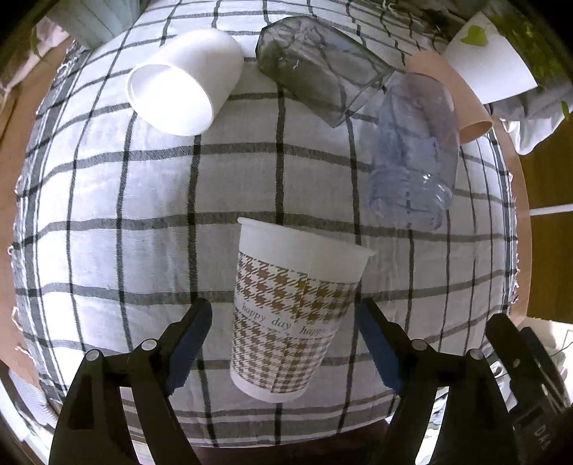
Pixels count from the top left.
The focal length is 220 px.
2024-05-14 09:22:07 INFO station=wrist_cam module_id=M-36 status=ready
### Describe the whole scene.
Several cups lie on a table covered with a checked cloth, seen from above. One patterned cup lies between dark gripper fingers, and the others are grouped farther away. Part of a plant is visible in an upper corner.

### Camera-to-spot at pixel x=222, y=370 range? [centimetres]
14.2 cm

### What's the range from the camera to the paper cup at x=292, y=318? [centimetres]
8.9 cm

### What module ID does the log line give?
M-36

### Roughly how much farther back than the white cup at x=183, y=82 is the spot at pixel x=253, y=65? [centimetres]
6.3 cm

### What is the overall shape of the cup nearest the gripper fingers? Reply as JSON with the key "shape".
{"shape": "tapered cylinder"}

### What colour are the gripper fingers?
Black

